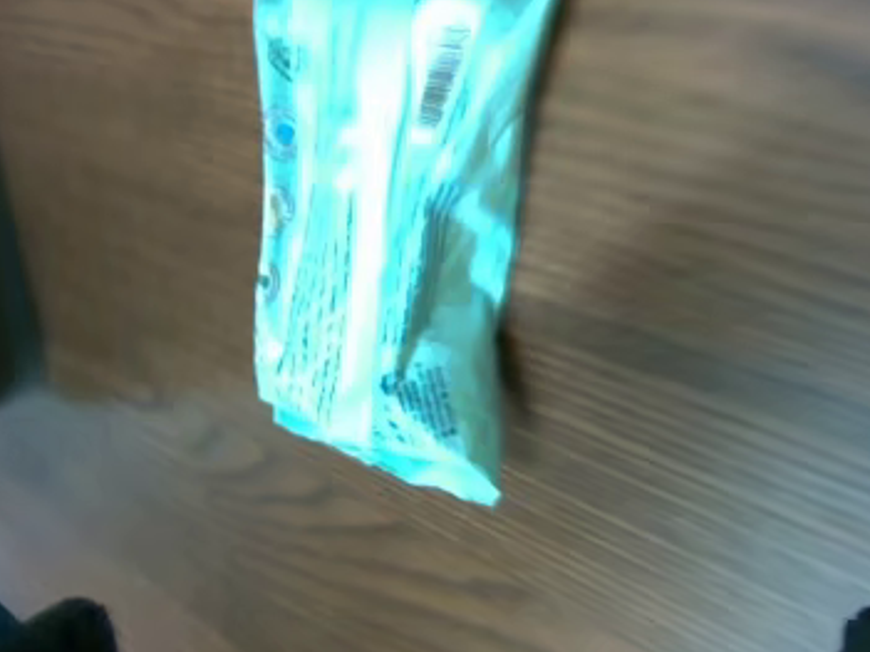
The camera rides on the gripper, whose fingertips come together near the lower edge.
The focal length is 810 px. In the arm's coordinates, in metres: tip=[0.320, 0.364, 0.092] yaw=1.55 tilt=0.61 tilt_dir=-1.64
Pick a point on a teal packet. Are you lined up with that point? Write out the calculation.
Teal packet: pixel (405, 18)
Going straight down, the gripper lands at: (756, 363)
Gap right in the image ≈ -0.076 m
Gap up in the image ≈ 0.067 m
Image right, in the arm's axes = (cos(yaw), sin(yaw)) = (cos(1.55), sin(1.55)) = (0.021, 1.000)
Image up, in the arm's axes = (-sin(yaw), cos(yaw)) = (-1.000, 0.021)
Move = gap right × image right + gap up × image up = -0.076 × (0.021, 1.000) + 0.067 × (-1.000, 0.021) = (-0.069, -0.075) m
Target = tip + move = (0.320, 0.364) + (-0.069, -0.075) = (0.251, 0.289) m
Length of the move = √((-0.069)² + (-0.075)²) = 0.102 m
Lined up (within 0.02 m)? 0.102 ≥ 0.02, so no
